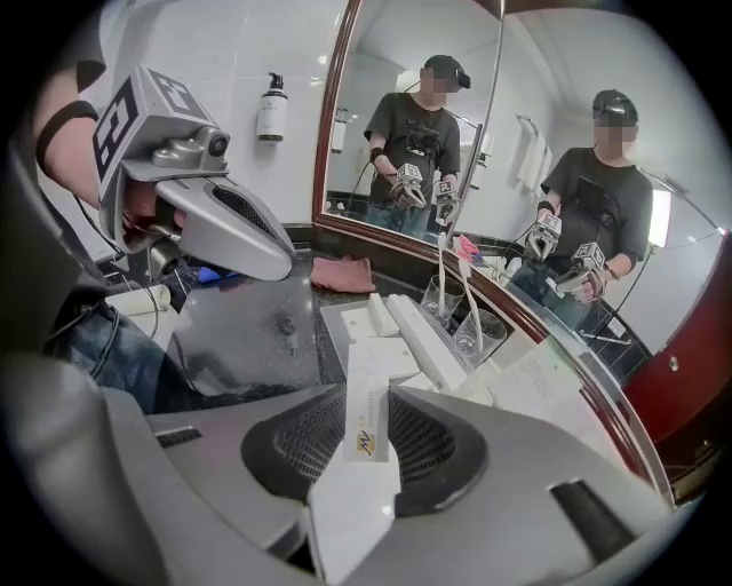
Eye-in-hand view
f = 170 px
### hey which is further back, the tray at 335,323 or the narrow white toiletry packet at 370,433
Reply in plain English.
The farther one is the tray.

### Quick check: how far is the spot at pixel 364,361 from the spot at pixel 220,351? Reply in plain English.
27.5 centimeters or so.

### depth of the spot at pixel 396,253
Reply in plain English.
Its depth is about 44.8 centimeters.

